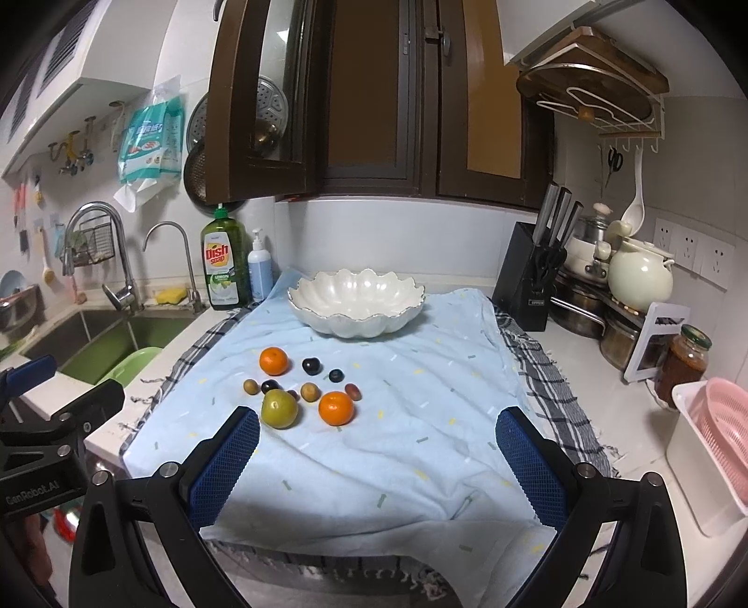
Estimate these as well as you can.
(1) If the orange at (336, 410) were slid to the white scalloped bowl at (344, 305), which way would it move in the image, down or up?
Solution: up
(2) Is the orange at (336, 410) more than 20 mm wide? (Y/N)
Solution: Y.
(3) The light blue cloth at (416, 480) stays where it is. Does the green dish soap bottle need to be moved left or right to reach it?
Solution: right
(4) With respect to the white scalloped bowl at (344, 305), where is the orange at (336, 410) in depth from the camera: farther or closer?
Solution: closer
(5) Tell me: is the green dish soap bottle closer to or farther from the camera than the orange at (336, 410)?
Solution: farther
(6) In comparison with the green dish soap bottle, is the white scalloped bowl at (344, 305) positioned left or right in the photo?
Solution: right
